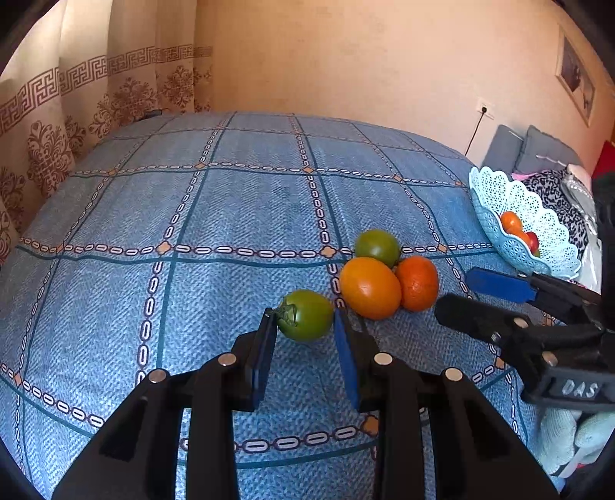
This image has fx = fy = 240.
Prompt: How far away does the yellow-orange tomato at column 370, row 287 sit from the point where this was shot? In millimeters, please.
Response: About 137 millimeters.

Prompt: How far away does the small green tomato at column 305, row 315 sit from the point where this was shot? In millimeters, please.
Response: About 112 millimeters.

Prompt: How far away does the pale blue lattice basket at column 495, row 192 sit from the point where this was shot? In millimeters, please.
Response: About 282 millimeters.

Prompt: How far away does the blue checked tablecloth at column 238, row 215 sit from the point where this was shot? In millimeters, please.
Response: About 196 millimeters.

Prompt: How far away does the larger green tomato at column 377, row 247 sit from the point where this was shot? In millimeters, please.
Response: About 163 millimeters.

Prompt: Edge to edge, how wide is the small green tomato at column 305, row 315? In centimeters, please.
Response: 2.9 centimeters or so.

